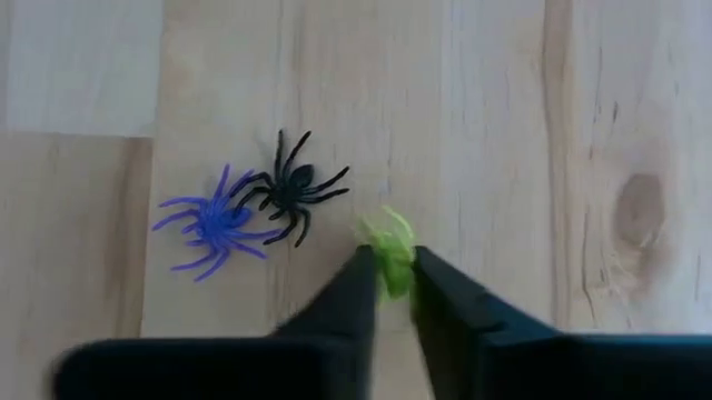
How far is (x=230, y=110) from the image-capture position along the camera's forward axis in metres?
0.112

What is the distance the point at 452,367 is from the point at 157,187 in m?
0.096

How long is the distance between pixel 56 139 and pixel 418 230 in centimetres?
11.4

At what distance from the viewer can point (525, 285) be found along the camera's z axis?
11.5 cm

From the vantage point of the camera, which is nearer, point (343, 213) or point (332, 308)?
point (332, 308)

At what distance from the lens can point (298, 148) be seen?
0.111 meters

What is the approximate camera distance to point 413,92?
0.377ft

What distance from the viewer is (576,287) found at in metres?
0.116

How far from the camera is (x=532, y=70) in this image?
11.7 centimetres

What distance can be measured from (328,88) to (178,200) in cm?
5.8

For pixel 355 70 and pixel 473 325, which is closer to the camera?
pixel 473 325

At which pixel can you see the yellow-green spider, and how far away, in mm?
(385, 245), 109 mm

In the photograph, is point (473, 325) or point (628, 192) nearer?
point (473, 325)

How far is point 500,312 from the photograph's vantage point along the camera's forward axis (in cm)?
6.6

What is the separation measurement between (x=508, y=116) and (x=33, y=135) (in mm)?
147

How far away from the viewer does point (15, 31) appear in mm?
109

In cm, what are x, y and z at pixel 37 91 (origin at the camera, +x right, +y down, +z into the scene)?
(-9.9, -3.3, 10.9)

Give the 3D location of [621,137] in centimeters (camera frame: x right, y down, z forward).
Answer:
(8.5, -2.1, 11.8)
